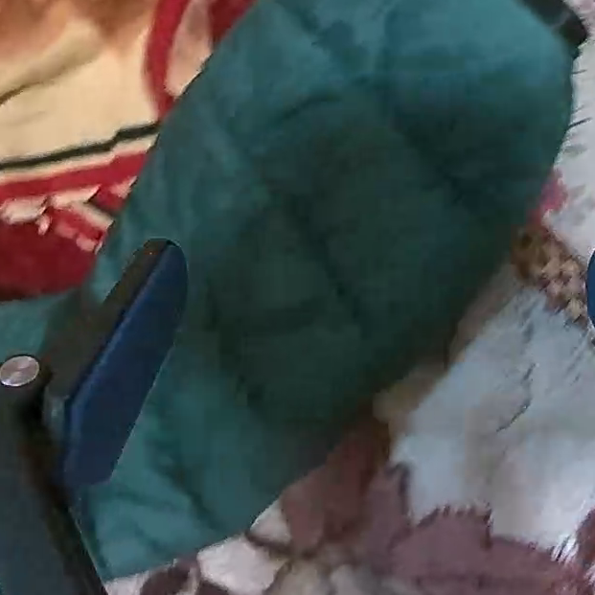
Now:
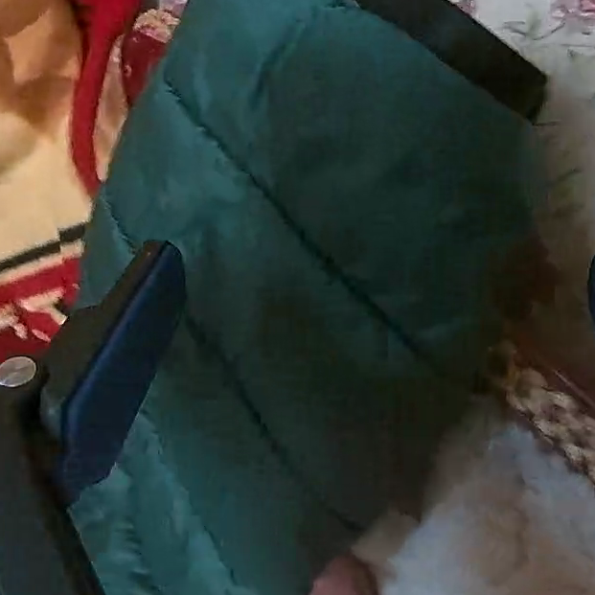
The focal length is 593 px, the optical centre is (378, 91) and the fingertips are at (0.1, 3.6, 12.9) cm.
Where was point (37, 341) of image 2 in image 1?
[58, 241]
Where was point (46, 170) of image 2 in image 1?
[108, 77]
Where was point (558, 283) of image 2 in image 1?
[566, 198]
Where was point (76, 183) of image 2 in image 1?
[143, 91]
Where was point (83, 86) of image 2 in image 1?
[165, 8]
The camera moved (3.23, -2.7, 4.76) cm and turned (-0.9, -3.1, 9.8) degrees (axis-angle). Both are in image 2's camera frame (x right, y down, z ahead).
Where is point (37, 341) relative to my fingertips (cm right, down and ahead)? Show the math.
Same point in image 1: (58, 241)
Lens distortion: too large to triangulate
Estimated depth: about 25.3 cm
Right of the camera: about -17.8 cm
Down from the camera: about 13.1 cm
Offset = (right, down, depth) - fingertips = (-17.8, 13.1, 25.3) - (0.1, 3.6, 12.9) = (-17.9, 9.5, 12.4) cm
If I closed now, would that point be between the fingertips? no
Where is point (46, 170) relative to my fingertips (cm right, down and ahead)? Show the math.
Same point in image 1: (108, 77)
Lens distortion: too large to triangulate
Estimated depth: about 24.6 cm
Right of the camera: about -15.6 cm
Down from the camera: about 3.7 cm
Offset = (right, down, depth) - fingertips = (-15.6, 3.7, 24.6) - (0.1, 3.6, 12.9) = (-15.7, 0.1, 11.7) cm
If I closed now, would that point be between the fingertips? no
